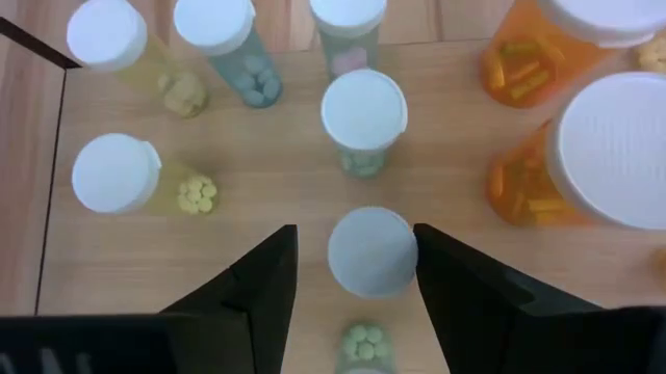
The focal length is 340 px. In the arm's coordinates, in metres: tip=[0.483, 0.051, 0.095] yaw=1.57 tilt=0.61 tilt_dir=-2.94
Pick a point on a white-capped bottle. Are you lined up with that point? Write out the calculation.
White-capped bottle: pixel (372, 252)
Spot straight below the gripper: (362, 242)
Offset right in the picture ≈ 0.003 m
Offset up in the picture ≈ -0.003 m
Picture right, in the arm's axes = (cos(yaw), sin(yaw)) = (cos(1.57), sin(1.57)) = (0.001, 1.000)
Picture up, in the arm's axes = (-sin(yaw), cos(yaw)) = (-1.000, 0.001)
Move = offset right × picture right + offset up × picture up = 0.003 × (0.001, 1.000) + (-0.003) × (-1.000, 0.001) = (0.003, 0.003) m
Target = tip + move = (0.483, 0.051) + (0.003, 0.003) = (0.486, 0.054) m
Length of the move = √(0.003² + 0.003²) = 0.004 m
Lined up (within 0.02 m)? 0.004 < 0.02, so yes
